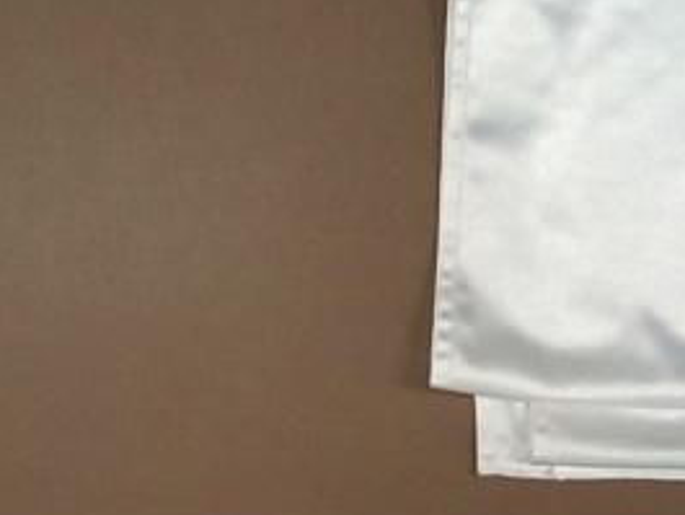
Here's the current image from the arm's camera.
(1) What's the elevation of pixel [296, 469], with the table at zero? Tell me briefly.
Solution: Measured up from the table, pixel [296, 469] is at 0.0 centimeters.
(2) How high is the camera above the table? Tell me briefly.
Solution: The camera is 59.5 centimeters above the table.
